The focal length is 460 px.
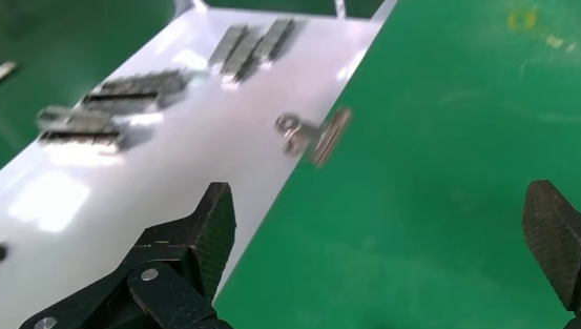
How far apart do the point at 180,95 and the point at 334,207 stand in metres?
0.409

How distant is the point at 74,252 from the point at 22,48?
2.369m

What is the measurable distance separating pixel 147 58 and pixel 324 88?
322 millimetres

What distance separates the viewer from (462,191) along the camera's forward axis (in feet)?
1.165

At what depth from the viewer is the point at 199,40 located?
2.630 ft

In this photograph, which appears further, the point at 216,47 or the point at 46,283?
the point at 216,47

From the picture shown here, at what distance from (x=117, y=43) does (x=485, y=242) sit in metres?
2.405

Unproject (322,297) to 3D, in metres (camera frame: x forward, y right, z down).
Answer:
(0.316, 0.023, 0.092)

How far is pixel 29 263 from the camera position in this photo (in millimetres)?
542

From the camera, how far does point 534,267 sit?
0.299m

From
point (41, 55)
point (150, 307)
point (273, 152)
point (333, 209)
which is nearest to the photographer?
point (150, 307)

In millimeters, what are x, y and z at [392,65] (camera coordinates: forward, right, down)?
(488, 111, -107)

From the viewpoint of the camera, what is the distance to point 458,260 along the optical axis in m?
0.315

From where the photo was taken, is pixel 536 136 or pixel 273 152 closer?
pixel 536 136

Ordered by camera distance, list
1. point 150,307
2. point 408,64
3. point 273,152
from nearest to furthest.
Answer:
point 150,307 < point 408,64 < point 273,152

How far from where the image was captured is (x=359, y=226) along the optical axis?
35.0 cm

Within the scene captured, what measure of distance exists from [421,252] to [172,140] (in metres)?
0.407

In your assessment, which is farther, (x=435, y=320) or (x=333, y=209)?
(x=333, y=209)

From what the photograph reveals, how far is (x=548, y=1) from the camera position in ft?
1.692

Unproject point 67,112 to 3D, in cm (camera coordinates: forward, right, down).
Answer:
(68.1, -30.9, -7.2)

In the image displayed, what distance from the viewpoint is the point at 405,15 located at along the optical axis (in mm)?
552

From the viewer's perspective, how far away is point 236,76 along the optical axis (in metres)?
0.696

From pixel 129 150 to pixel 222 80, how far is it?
0.171 meters
